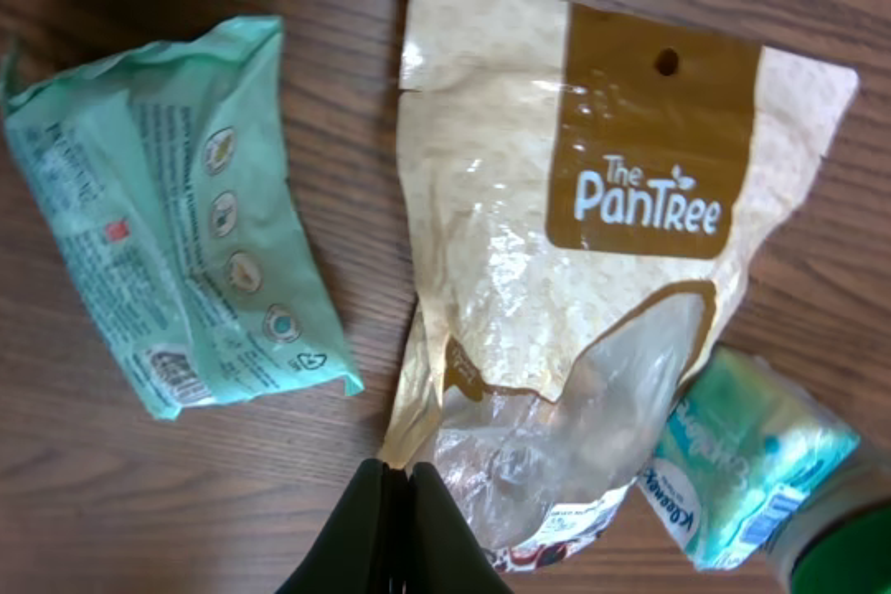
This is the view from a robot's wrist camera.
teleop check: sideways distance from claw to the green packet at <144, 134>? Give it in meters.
left 0.061m
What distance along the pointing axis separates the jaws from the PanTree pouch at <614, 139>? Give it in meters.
about 0.085m
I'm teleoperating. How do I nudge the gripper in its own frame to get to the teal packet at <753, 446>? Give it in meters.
right 0.122m, down 0.053m, forward 0.071m
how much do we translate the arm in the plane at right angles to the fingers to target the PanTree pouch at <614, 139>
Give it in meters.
right 0.062m, up 0.046m
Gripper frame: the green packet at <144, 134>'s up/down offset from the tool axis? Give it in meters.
up 0.051m
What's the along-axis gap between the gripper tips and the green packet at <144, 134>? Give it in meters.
about 0.064m
